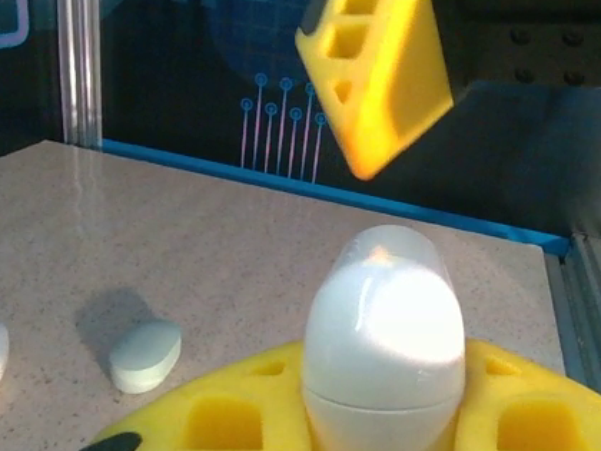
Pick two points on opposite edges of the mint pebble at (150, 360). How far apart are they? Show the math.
Real size: about 4.2 cm
Opposite edges: (125, 335), (166, 375)
Size in pixels = sqrt((166 - 125)^2 + (375 - 335)^2) = 57 px
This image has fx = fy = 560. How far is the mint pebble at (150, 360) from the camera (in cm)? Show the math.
Distance from the camera = focal length * real size / size in pixels = 560 * 4.2 / 57 = 41.3 cm
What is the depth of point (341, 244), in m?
0.631
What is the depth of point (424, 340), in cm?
6.7
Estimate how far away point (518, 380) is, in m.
0.073
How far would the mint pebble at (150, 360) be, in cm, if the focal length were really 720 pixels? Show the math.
Distance from the camera = focal length * real size / size in pixels = 720 * 4.2 / 57 = 53.1 cm
